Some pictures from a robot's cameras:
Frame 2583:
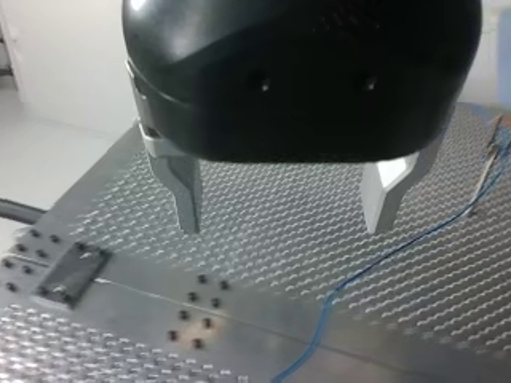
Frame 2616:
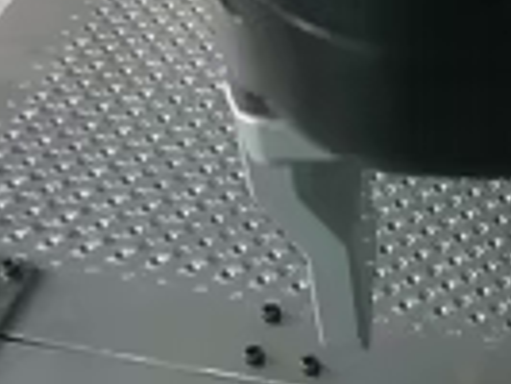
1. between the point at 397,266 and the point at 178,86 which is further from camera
The point at 178,86
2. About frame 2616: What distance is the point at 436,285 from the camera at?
About 25.1 in
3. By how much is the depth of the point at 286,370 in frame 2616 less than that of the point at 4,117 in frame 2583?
61.3 in
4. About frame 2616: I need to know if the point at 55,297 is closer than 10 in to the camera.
No
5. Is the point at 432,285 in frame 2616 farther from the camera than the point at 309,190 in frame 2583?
No
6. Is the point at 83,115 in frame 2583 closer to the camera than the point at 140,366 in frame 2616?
No
